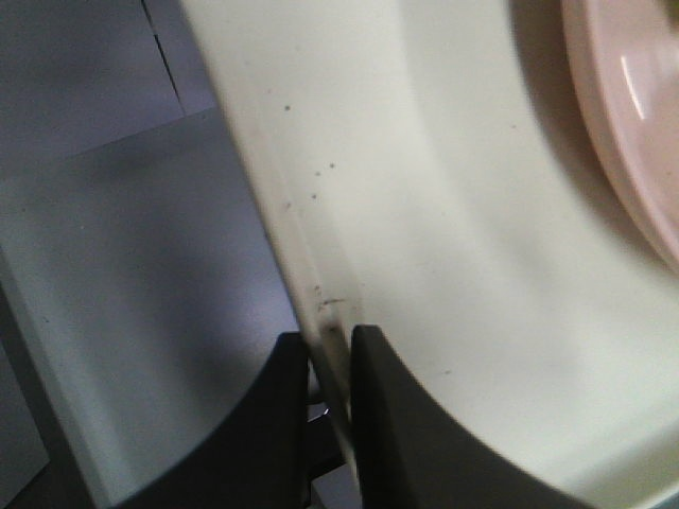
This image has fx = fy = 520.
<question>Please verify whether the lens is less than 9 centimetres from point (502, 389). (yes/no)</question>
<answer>No</answer>
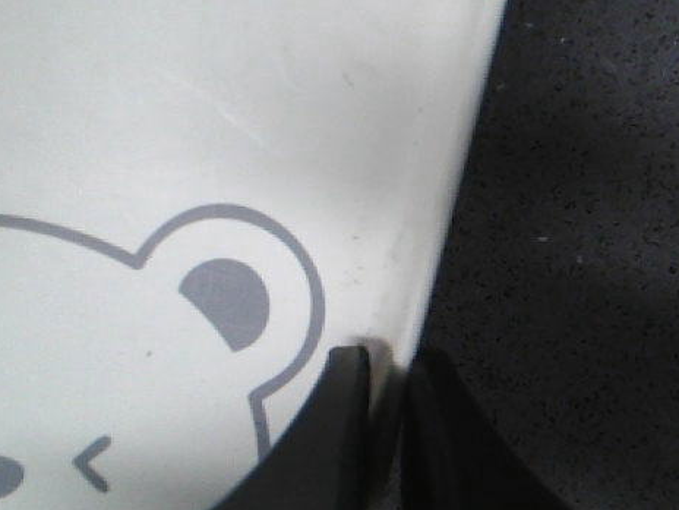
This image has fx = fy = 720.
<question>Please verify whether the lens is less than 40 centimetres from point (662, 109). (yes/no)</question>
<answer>Yes</answer>
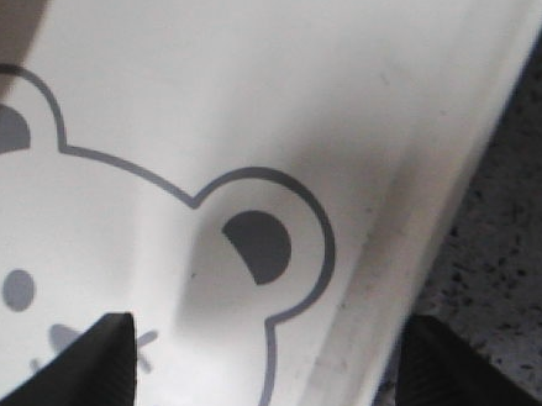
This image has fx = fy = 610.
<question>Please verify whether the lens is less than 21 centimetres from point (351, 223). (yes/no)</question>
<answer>Yes</answer>
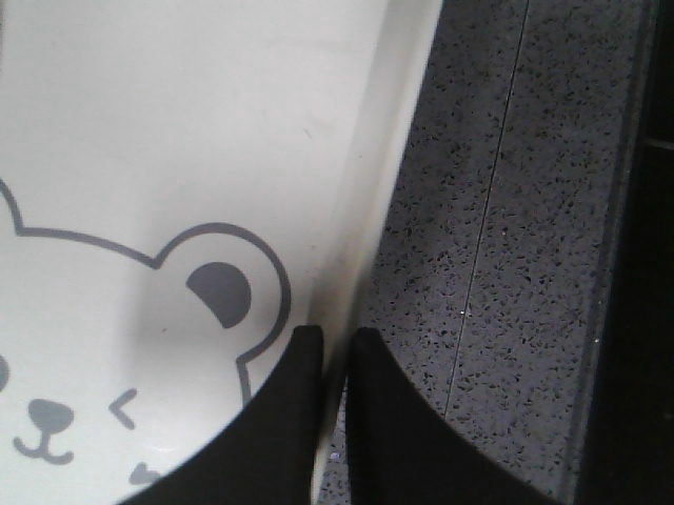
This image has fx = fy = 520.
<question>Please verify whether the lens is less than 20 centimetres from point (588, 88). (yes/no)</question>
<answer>No</answer>
